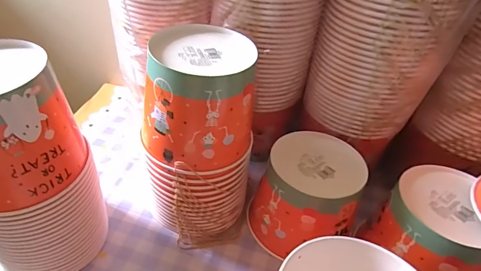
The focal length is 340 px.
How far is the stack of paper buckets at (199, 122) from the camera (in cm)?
49.2
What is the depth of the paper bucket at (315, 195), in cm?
50.8
